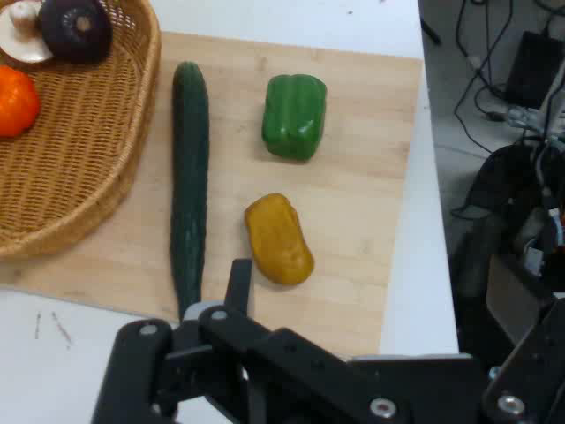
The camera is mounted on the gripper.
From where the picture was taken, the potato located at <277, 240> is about 0.497 m away.
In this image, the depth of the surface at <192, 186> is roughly 0.545 m.
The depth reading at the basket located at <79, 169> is 0.598 m.
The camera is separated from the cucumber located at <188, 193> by 0.541 m.
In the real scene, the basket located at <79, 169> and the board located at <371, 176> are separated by 0.322 m, point to point.
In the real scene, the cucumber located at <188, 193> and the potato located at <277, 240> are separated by 0.111 m, point to point.
